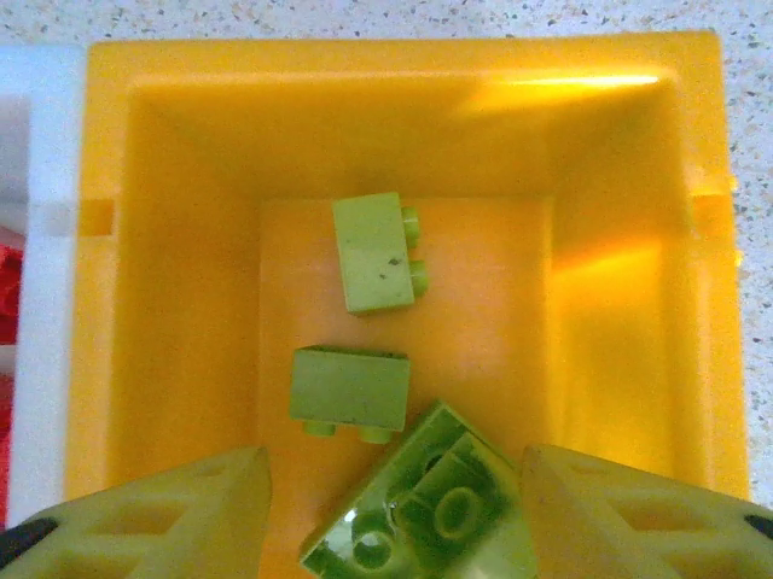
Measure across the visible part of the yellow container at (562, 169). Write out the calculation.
Physical span ≈ 11.8 cm
Opposite edges: (77, 311), (736, 300)
Span in the image = √((736 − 77)² + (311 − 300)²) = 659 px
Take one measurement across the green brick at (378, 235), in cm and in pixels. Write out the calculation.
Physical span ≈ 3.1 cm
Opposite edges: (372, 196), (389, 308)
Span in the image = √((389 − 372)² + (308 − 196)²) = 113 px
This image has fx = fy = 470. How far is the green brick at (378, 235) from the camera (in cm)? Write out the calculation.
Depth = focal length × physical span ÷ span in the image = 470 × 3.1 ÷ 113 = 12.9 cm
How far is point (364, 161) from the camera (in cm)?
12.4
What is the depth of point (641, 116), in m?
0.09
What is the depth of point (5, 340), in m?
0.15
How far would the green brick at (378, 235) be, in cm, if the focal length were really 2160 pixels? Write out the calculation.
Depth = focal length × physical span ÷ span in the image = 2160 × 3.1 ÷ 113 = 59.3 cm
